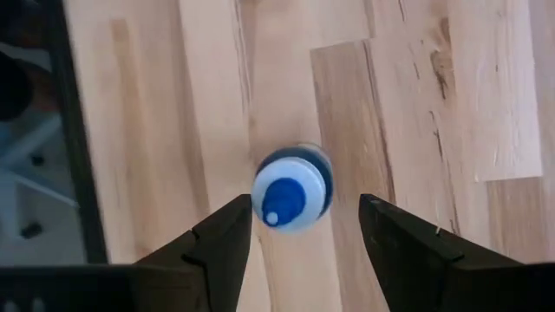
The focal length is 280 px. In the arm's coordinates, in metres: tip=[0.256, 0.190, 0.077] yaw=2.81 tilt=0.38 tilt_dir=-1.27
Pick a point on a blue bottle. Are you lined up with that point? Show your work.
Blue bottle: at (291, 187)
Where the gripper would land: (306, 204)
Gap right in the image ≈ -0.002 m
Gap up in the image ≈ 0.010 m
Image right, in the arm's axes = (cos(yaw), sin(yaw)) = (cos(2.81), sin(2.81)) = (-0.946, 0.326)
Image up, in the arm's axes = (-sin(yaw), cos(yaw)) = (-0.326, -0.946)
Move = gap right × image right + gap up × image up = -0.002 × (-0.946, 0.326) + 0.010 × (-0.326, -0.946) = (-0.001, -0.010) m
Target = tip + move = (0.256, 0.190) + (-0.001, -0.010) = (0.255, 0.180) m
Length of the move = √((-0.001)² + (-0.010)²) = 0.010 m
Lined up (within 0.02 m)? 0.010 < 0.02, so yes
